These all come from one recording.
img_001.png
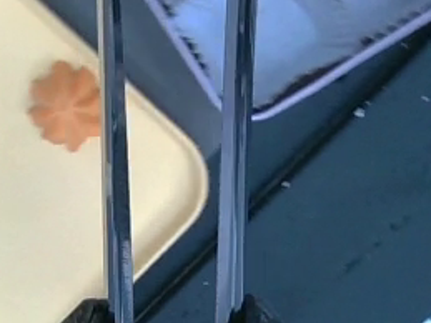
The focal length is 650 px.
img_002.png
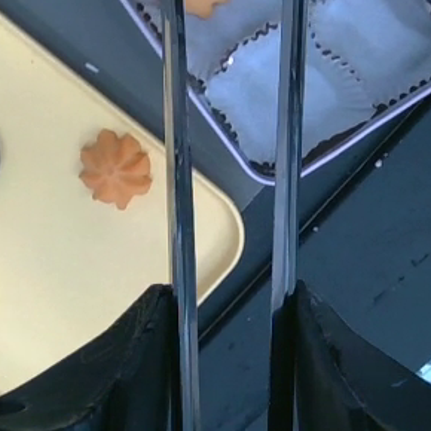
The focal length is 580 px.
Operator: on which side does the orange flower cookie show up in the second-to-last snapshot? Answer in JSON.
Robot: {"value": "left"}
